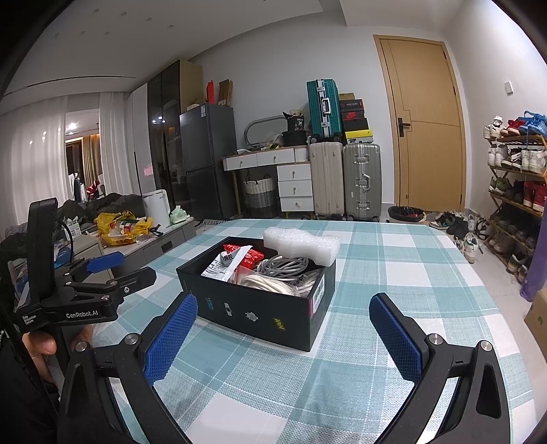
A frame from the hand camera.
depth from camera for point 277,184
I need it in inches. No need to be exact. Looking through the camera, point 277,184 is about 89 inches away.
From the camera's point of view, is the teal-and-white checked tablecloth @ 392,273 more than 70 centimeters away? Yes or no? no
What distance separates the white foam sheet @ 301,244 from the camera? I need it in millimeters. The z-distance from the camera to the white foam sheet @ 301,244 is 233 millimeters.
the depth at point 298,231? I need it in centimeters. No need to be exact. The range from the camera to point 298,231 is 25 centimeters.
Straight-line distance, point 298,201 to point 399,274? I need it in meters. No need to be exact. The direct distance between point 298,201 and point 399,274 works out to 1.82 meters.
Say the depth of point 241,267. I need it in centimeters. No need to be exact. Along the camera's viewing axis, point 241,267 is 25 centimeters out.
